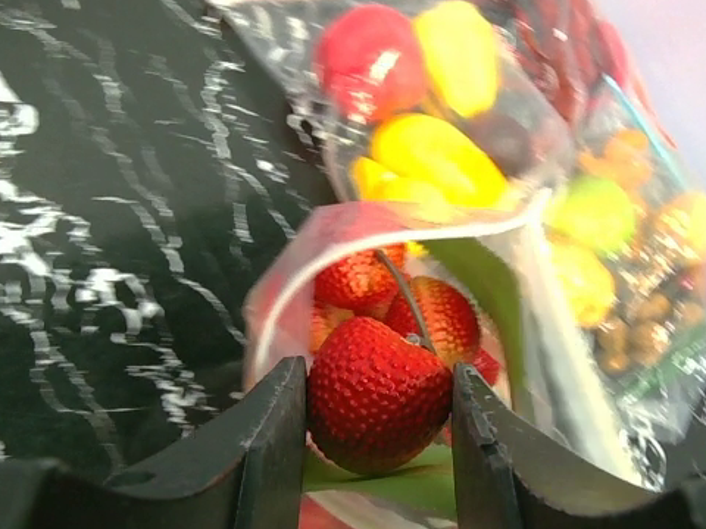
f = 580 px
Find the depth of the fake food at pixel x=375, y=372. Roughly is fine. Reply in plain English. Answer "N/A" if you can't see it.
I'd estimate 133 millimeters.

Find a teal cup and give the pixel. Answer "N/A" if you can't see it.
N/A

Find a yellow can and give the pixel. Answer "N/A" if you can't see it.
N/A

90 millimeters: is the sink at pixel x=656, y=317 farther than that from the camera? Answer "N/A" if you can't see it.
N/A

